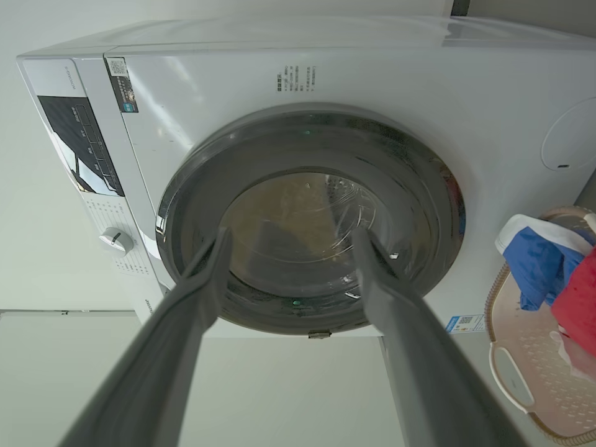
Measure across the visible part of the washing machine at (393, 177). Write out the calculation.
Actual size ≈ 80.8 cm
Edges: (69, 177), (588, 177)
Size in pixels = 588 - 69 = 519 px
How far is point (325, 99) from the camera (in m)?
0.384
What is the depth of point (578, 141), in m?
0.426
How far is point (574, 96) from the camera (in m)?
0.387
